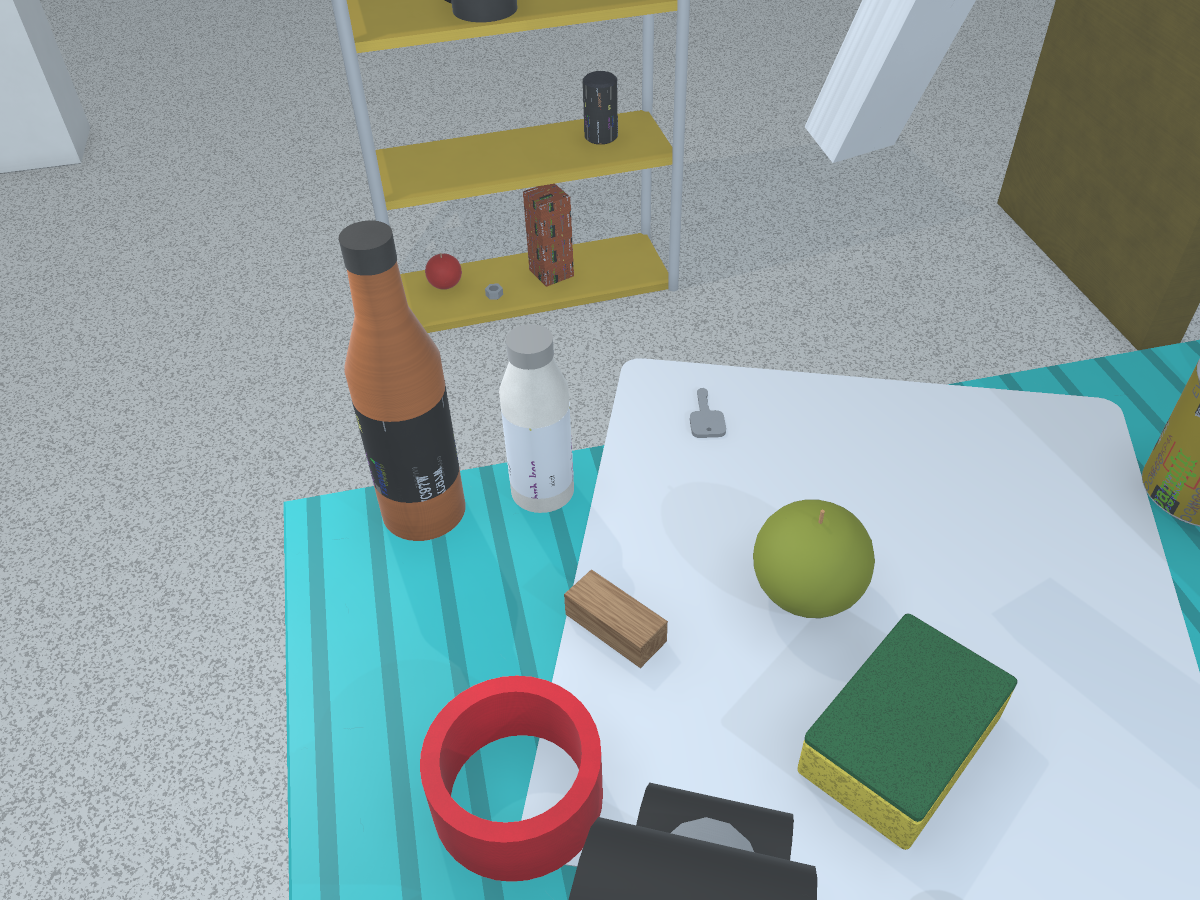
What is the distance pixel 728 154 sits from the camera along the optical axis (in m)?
2.573

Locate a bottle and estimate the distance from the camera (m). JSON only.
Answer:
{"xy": [536, 422], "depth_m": 0.669}

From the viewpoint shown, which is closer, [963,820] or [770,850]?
[770,850]

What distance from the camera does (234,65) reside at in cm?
299.9

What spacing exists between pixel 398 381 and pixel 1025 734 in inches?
16.78

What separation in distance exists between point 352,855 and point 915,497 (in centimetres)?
44.4

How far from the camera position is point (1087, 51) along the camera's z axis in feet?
6.520

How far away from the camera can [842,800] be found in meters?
0.566

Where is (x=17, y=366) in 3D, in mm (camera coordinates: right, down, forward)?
(-1162, -167, 2037)

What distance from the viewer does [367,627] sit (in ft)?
2.180

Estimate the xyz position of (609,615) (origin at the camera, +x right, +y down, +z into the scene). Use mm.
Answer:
(6, 103, 638)

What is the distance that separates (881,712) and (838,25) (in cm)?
297.8

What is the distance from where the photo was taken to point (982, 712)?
0.565 metres

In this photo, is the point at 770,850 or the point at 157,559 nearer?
the point at 770,850

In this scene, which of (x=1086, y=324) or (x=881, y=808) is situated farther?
(x=1086, y=324)

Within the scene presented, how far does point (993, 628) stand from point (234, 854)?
3.513 ft

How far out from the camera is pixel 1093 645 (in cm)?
64.2

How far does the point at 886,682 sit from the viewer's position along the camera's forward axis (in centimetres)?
58.0
